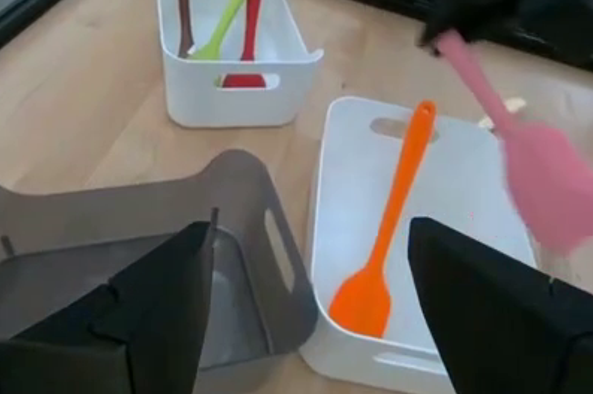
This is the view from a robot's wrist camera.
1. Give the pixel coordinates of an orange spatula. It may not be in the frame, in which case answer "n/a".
(x=386, y=229)
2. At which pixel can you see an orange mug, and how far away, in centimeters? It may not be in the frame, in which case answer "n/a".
n/a
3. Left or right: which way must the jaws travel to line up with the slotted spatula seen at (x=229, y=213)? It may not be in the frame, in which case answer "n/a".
n/a
